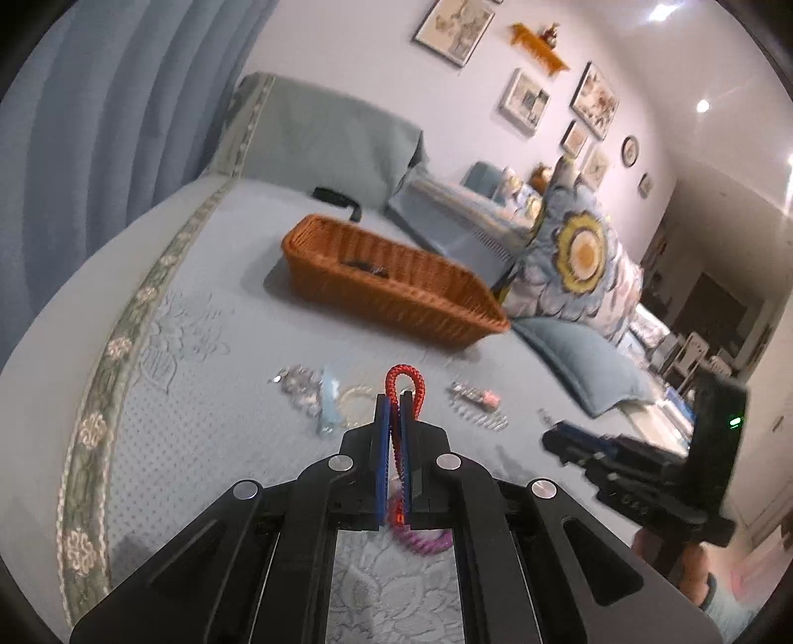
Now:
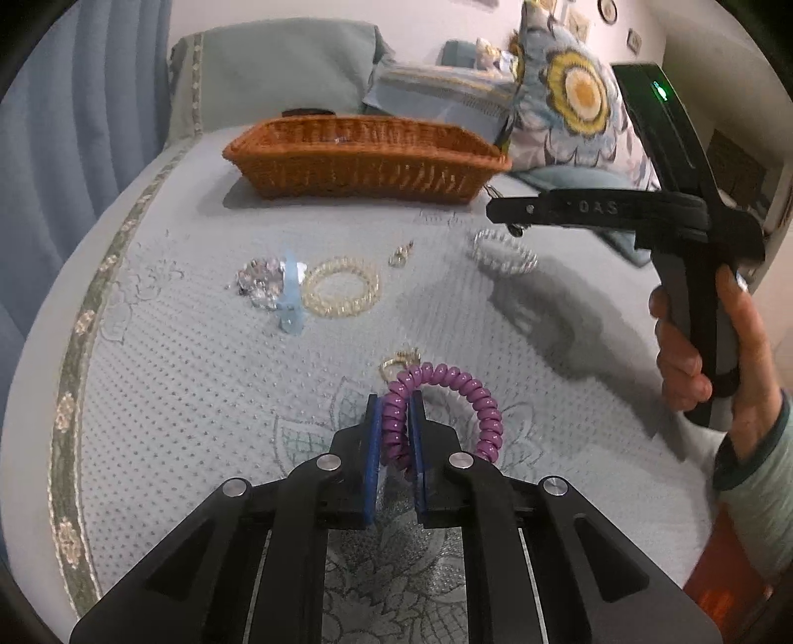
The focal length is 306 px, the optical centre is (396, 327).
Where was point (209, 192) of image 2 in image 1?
[251, 266]
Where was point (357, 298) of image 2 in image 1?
hidden
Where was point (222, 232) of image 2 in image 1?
[264, 319]
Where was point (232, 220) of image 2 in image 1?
[273, 309]
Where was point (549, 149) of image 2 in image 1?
[541, 302]
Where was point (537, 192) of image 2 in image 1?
[521, 341]
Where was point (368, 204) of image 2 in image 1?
[386, 334]
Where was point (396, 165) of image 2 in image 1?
[418, 309]
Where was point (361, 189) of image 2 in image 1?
[384, 319]
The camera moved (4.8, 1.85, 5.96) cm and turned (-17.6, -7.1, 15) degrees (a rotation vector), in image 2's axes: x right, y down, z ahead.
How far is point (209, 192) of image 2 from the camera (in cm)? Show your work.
In image 1: (251, 266)
Lens distortion: too large to triangulate
Depth ≈ 29.1 cm
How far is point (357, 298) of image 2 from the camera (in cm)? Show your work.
In image 1: hidden, so can't triangulate
Depth ≈ 18.6 cm
